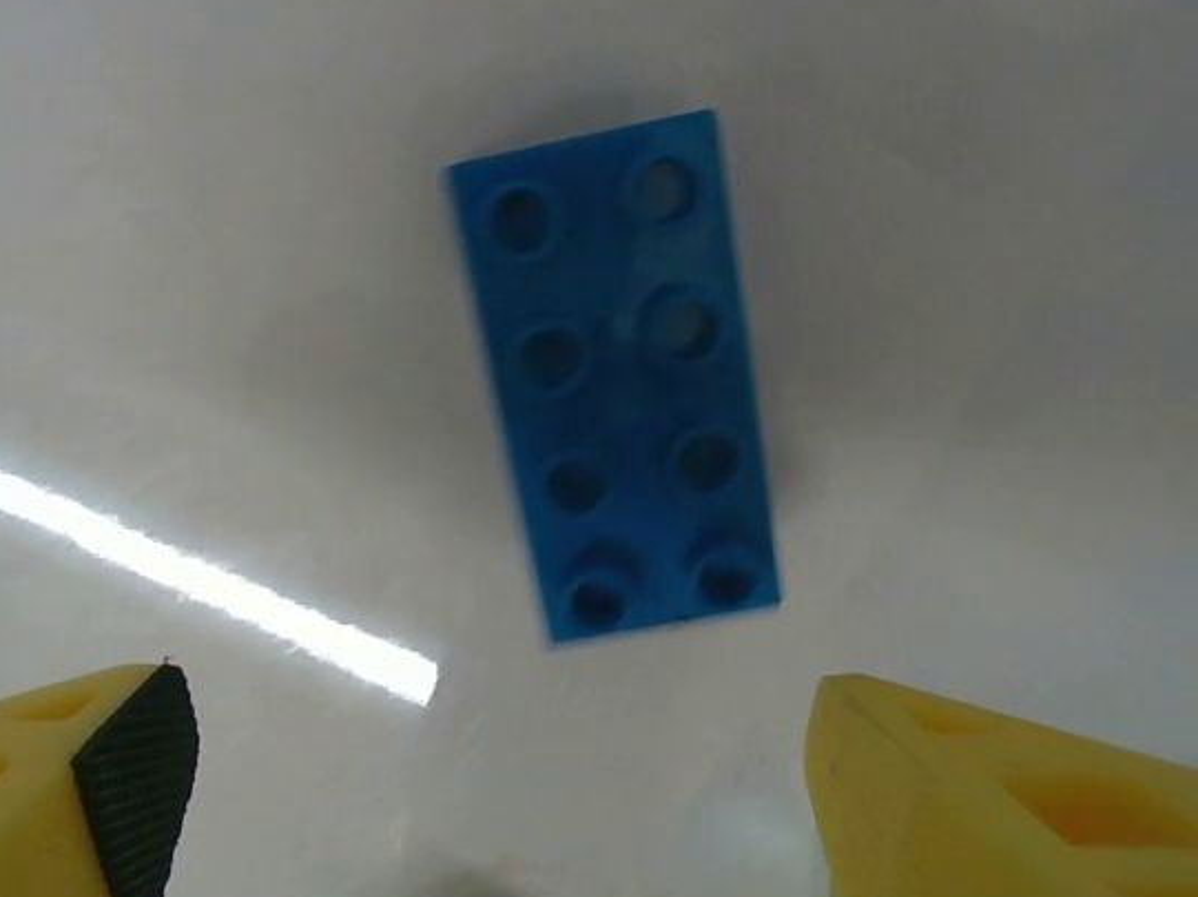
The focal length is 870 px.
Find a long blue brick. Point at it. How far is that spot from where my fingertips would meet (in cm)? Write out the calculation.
Where the fingertips would meet: at (497, 710), depth: about 9.4 cm
Long blue brick: at (634, 373), depth: about 10.2 cm
Forward = object depth - fingertip depth = 10.2 - 9.4 = 0.8 cm
Right of the fingertips: about 1.6 cm
Down from the fingertips: about -3.7 cm
Distance = sqrt(forward^2 + right^2 + down^2) = sqrt(0.8^2 + 1.6^2 + (-3.7)^2) = 4.1 cm
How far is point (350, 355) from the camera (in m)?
0.123
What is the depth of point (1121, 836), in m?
0.068
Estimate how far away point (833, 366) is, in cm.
12.1
